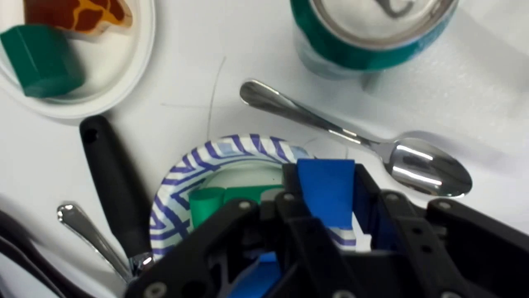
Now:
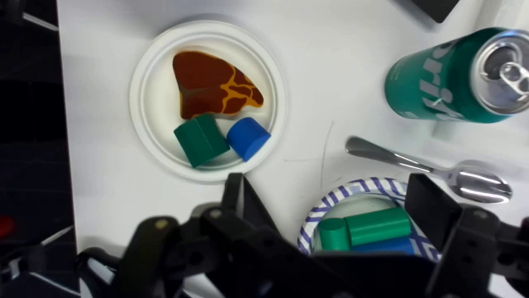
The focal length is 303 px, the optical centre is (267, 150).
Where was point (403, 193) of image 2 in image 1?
[293, 161]
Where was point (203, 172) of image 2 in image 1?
[51, 106]
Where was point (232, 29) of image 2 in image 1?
out of view
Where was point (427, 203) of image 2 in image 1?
on the gripper
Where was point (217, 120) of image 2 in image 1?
[74, 41]
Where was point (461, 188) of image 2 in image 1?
[393, 166]
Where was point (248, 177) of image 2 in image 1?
[111, 120]
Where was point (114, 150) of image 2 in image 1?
out of view
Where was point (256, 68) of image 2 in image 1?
out of view
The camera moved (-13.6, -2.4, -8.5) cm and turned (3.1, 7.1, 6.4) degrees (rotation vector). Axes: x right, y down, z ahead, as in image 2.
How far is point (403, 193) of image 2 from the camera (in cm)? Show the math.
Same point in image 1: (293, 161)
Lens distortion: small
Corrected for the turn = (293, 161) rotated by (-3.1, -7.1, -6.4) degrees = (257, 177)
Parallax in x = 257 − 403 = -146 px
Pixels from centre = 257 − 267 = -10 px
Depth = (focal length × move right − pixels from centre × move ahead) / parallax = (303 × (-13.6) − (-10) × (-8.5)) / (-146) = (-4120.8 − 85) / (-146) = -4205.8 / (-146) = 28.8 cm
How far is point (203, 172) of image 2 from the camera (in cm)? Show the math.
Same point in image 1: (51, 106)
Lens distortion: small
Corrected for the turn = (51, 106) rotated by (-3.1, -7.1, -6.4) degrees = (-13, 148)
Parallax in x = -13 − 203 = -216 px
Pixels from centre = -13 − 267 = -280 px
Depth = (focal length × move right − pixels from centre × move ahead) / parallax = (303 × (-13.6) − (-280) × (-8.5)) / (-216) = (-4120.8 − 2380) / (-216) = -6500.8 / (-216) = 30.1 cm
